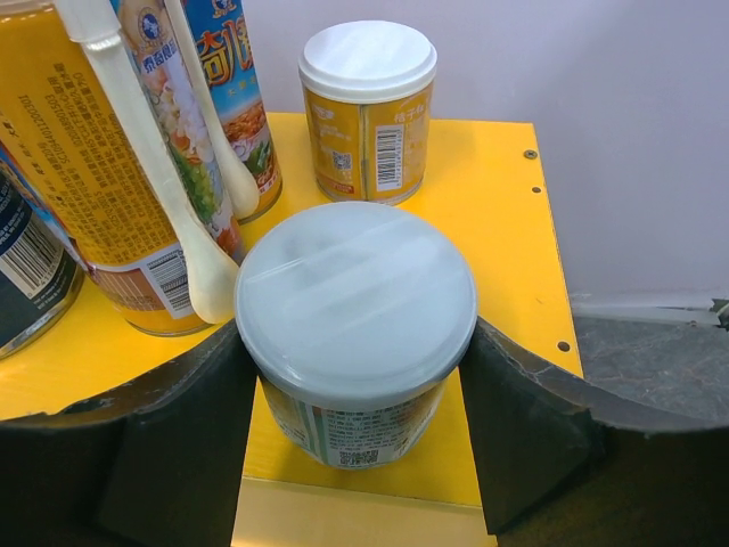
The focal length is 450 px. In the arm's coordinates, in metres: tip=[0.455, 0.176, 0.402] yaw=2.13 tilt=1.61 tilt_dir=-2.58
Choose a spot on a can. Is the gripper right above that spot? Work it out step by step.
Can: pixel (366, 71)
Where the gripper would land: (358, 325)
Gap right in the picture ≈ 0.004 m
Gap up in the picture ≈ 0.111 m
Picture right, in the arm's axes = (cos(yaw), sin(yaw)) = (cos(2.13), sin(2.13)) = (-0.531, 0.848)
Picture up, in the arm's axes = (-sin(yaw), cos(yaw)) = (-0.848, -0.531)
Move = gap right × picture right + gap up × picture up = 0.004 × (-0.531, 0.848) + 0.111 × (-0.848, -0.531) = (-0.096, -0.056) m
Goal = tip + move = (0.455, 0.176) + (-0.096, -0.056) = (0.359, 0.120) m
Distance to move = √((-0.096)² + (-0.056)²) = 0.111 m
Lined up (within 0.02 m)? 0.111 ≥ 0.02, so no
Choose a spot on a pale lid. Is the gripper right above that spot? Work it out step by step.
Pale lid: pixel (355, 295)
Where the gripper would land: (358, 325)
Gap right in the picture ≈ 0.001 m
Gap up in the picture ≈ -0.014 m (measured parallel to the ground, though from here the point appears above the landing spot)
Picture right, in the arm's axes = (cos(yaw), sin(yaw)) = (cos(2.13), sin(2.13)) = (-0.531, 0.848)
Picture up, in the arm's axes = (-sin(yaw), cos(yaw)) = (-0.848, -0.531)
Move = gap right × picture right + gap up × picture up = 0.001 × (-0.531, 0.848) + (-0.014) × (-0.848, -0.531) = (0.011, 0.008) m
Goal = tip + move = (0.455, 0.176) + (0.011, 0.008) = (0.466, 0.184) m
Distance to move = √(0.011² + 0.008²) = 0.014 m
Lined up (within 0.02 m)? 0.014 < 0.02, so yes
